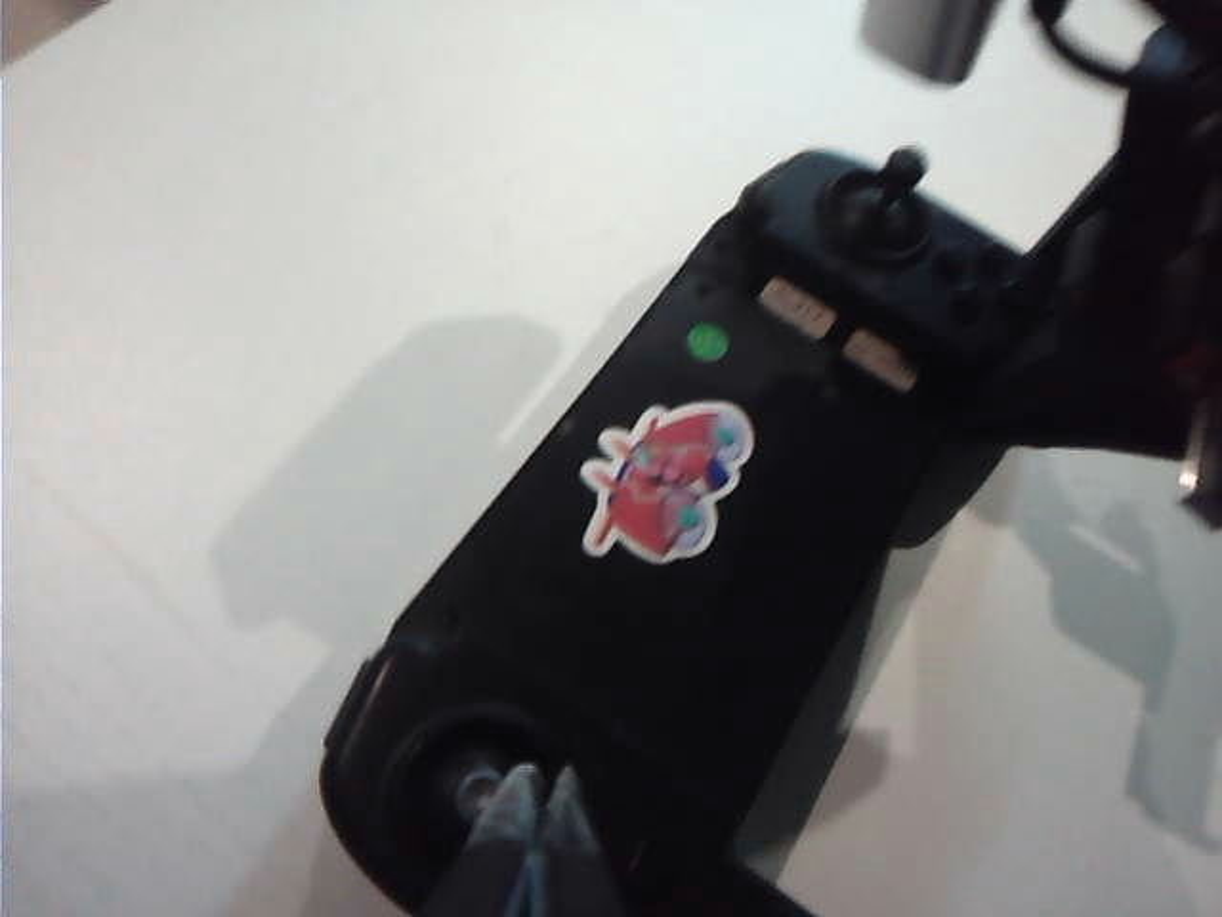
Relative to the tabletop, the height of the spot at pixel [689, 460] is 0.03 m.
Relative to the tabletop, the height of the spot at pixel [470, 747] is 0.04 m.
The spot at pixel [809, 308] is 0.03 m above the tabletop.
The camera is 0.21 m above the tabletop.
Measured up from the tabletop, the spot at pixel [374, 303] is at 0.00 m.
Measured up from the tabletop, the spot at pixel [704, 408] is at 0.03 m.
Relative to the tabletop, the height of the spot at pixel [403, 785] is 0.04 m.
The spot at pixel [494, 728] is 0.04 m above the tabletop.
